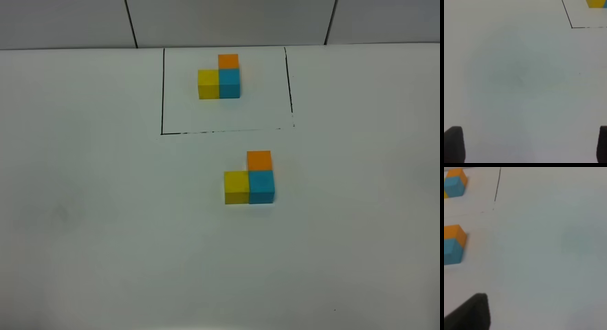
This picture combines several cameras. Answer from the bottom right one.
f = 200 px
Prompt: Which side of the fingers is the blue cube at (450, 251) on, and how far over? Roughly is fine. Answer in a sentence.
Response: To be in line with the blue cube at (450, 251), the fingertips should slide 20 cm left.

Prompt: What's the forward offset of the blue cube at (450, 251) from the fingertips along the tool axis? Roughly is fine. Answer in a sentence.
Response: The approach depth from the fingertips to the blue cube at (450, 251) is about 28 cm.

